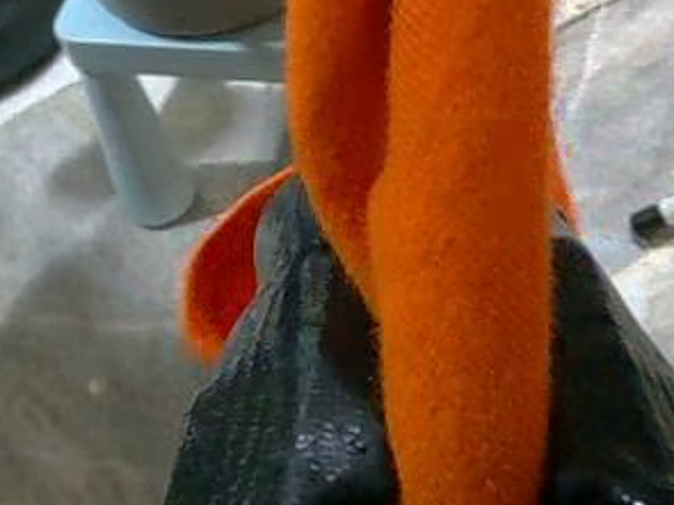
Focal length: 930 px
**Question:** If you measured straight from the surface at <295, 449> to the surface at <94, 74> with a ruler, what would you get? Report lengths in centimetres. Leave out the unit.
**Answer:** 84.9

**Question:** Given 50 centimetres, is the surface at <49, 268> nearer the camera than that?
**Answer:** no

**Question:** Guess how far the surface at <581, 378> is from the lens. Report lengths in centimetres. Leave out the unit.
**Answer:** 6.4

